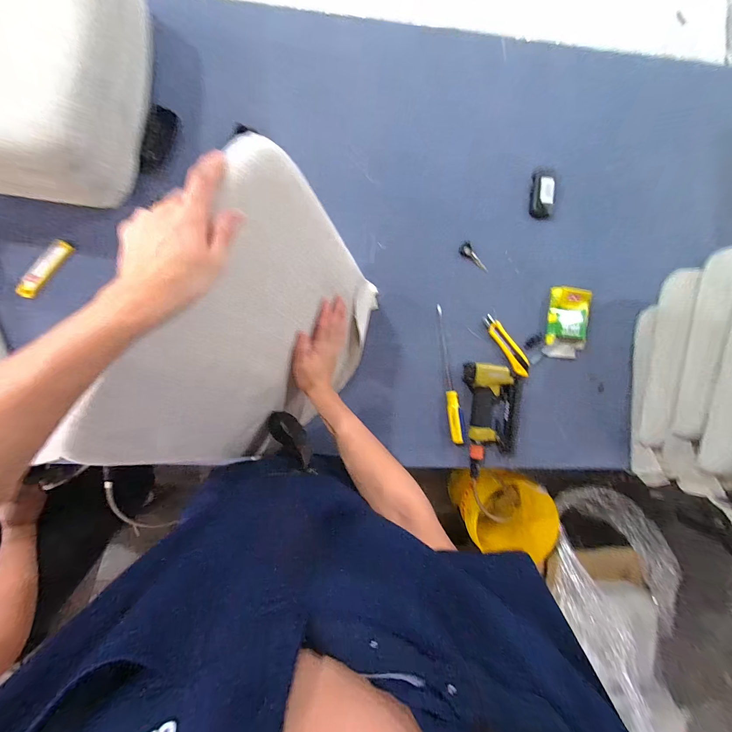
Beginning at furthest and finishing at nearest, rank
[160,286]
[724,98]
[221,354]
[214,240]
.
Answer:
[724,98]
[221,354]
[214,240]
[160,286]

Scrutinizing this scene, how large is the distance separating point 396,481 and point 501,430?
393 mm

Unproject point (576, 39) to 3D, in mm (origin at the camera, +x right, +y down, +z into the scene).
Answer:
(591, -917, 901)

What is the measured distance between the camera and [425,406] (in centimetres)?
74.1

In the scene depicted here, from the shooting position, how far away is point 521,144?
0.776m

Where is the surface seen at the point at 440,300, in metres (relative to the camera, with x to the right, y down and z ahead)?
(0.171, -0.151, 0.739)

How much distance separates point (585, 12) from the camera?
2.988ft

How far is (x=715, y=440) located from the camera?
0.585 metres

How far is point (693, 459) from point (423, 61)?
1030 mm

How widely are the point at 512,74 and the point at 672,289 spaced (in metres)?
0.611

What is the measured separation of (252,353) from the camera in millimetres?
486

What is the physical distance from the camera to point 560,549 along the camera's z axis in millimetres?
1385

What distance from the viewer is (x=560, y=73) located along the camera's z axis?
733 millimetres

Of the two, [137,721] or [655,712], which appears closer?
[137,721]

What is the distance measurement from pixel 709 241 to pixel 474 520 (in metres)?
1.092

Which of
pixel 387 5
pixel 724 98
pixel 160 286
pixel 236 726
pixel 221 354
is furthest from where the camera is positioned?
pixel 387 5

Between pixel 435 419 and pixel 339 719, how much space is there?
0.594 meters

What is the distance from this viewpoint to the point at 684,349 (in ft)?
2.086

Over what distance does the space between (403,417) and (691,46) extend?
132.5 cm

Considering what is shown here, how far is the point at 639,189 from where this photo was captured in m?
0.744

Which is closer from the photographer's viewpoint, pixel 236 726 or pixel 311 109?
pixel 236 726

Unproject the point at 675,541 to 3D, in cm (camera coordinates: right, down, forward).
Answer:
(190.9, 108.2, 197.6)

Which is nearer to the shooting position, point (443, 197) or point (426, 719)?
point (426, 719)
